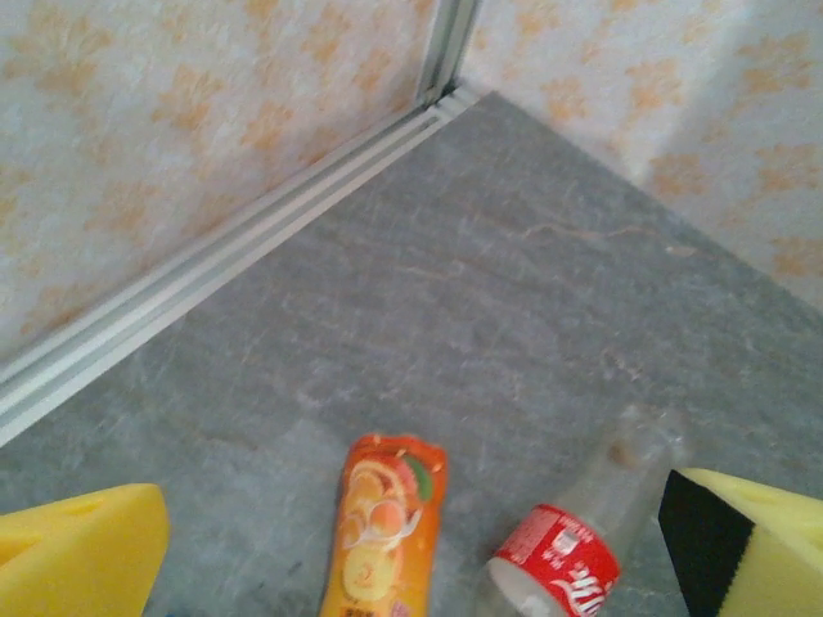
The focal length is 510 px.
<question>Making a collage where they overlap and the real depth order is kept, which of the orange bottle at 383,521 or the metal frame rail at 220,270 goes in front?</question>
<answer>The orange bottle.</answer>
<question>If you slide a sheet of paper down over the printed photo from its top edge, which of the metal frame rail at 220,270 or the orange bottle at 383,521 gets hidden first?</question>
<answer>The metal frame rail.</answer>
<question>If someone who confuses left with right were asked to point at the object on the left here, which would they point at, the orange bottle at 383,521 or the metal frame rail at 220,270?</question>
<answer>The orange bottle.</answer>
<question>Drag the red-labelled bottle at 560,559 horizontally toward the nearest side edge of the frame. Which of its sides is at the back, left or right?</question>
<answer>Left.</answer>
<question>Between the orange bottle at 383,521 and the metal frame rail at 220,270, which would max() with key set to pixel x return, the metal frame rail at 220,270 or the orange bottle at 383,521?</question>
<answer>The orange bottle.</answer>
